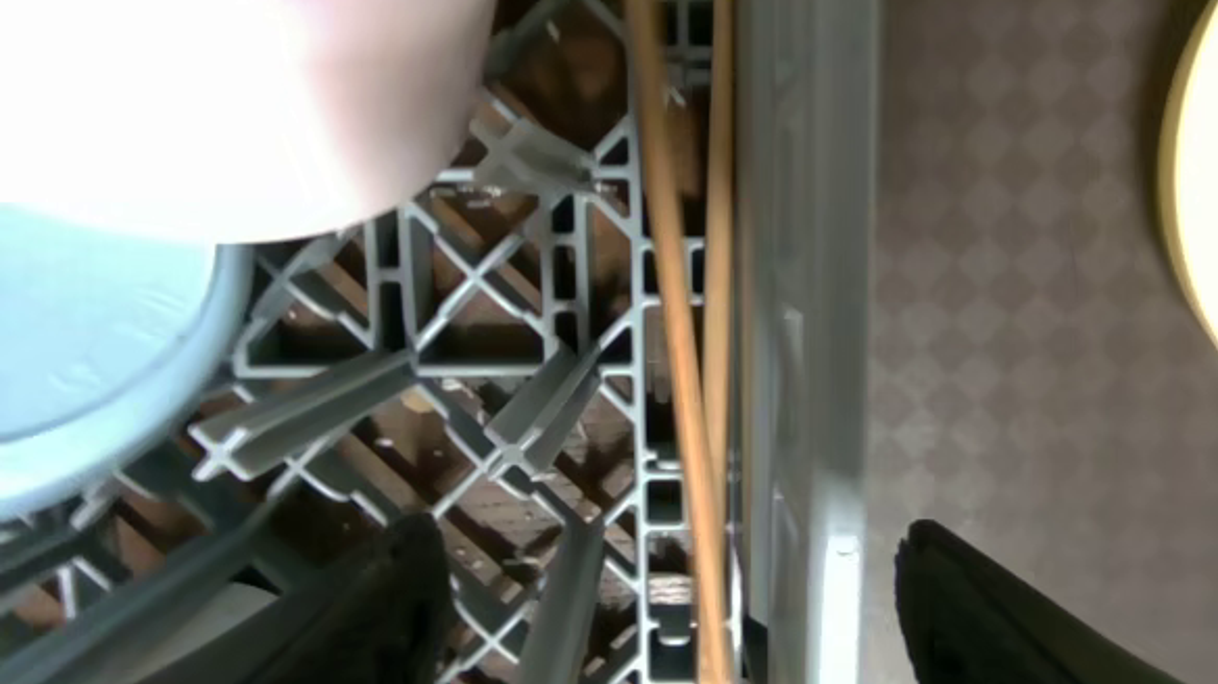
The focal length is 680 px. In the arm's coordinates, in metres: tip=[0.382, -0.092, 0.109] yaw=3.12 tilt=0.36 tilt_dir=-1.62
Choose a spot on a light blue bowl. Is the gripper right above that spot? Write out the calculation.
Light blue bowl: at (122, 307)
Where the gripper would land: (665, 403)
Gap right in the picture ≈ -0.105 m
Gap up in the picture ≈ 0.031 m
Picture right, in the arm's axes = (cos(yaw), sin(yaw)) = (cos(3.12), sin(3.12)) = (-1.000, 0.022)
Picture up, in the arm's axes = (-sin(yaw), cos(yaw)) = (-0.022, -1.000)
Move = gap right × picture right + gap up × picture up = -0.105 × (-1.000, 0.022) + 0.031 × (-0.022, -1.000) = (0.104, -0.033) m
New position = tip + move = (0.382, -0.092) + (0.104, -0.033) = (0.486, -0.125) m
Distance to move = √(0.104² + (-0.033)²) = 0.109 m
Lined up (within 0.02 m)? 0.109 ≥ 0.02, so no
